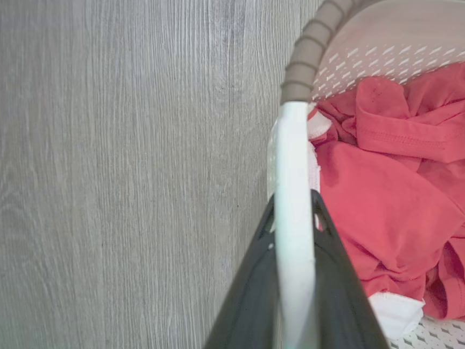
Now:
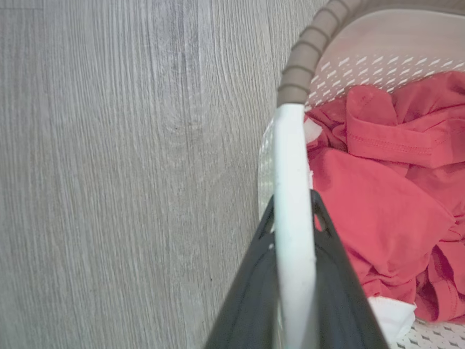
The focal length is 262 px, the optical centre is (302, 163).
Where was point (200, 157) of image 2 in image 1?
[238, 113]
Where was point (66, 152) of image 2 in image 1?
[142, 97]
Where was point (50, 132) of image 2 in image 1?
[131, 80]
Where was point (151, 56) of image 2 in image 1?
[208, 30]
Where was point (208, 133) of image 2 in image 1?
[245, 95]
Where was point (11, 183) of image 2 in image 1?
[100, 115]
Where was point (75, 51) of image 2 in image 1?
[153, 20]
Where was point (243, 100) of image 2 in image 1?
[274, 72]
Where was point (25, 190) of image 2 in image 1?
[110, 121]
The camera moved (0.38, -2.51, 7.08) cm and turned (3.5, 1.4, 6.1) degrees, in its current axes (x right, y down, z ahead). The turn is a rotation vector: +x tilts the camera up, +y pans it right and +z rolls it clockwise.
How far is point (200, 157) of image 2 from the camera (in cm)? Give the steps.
Same point in image 1: (238, 113)
Lens distortion: small
Without the rotation = (238, 113) rotated by (-3.5, -1.4, -6.1) degrees = (228, 136)
Parallax in x = 228 − 200 = 28 px
Pixels from centre = 228 − 302 = -74 px
Depth = (focal length × move right − pixels from centre × move ahead) / parallax = (262 × 0.38 − (-74) × 7.08) / 28 = (99.56 − (-523.92)) / 28 = 623.48 / 28 = 22.3 cm
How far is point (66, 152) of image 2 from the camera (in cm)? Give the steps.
Same point in image 1: (142, 97)
Lens distortion: too large to triangulate
Depth by eye ≈ 19.5 cm
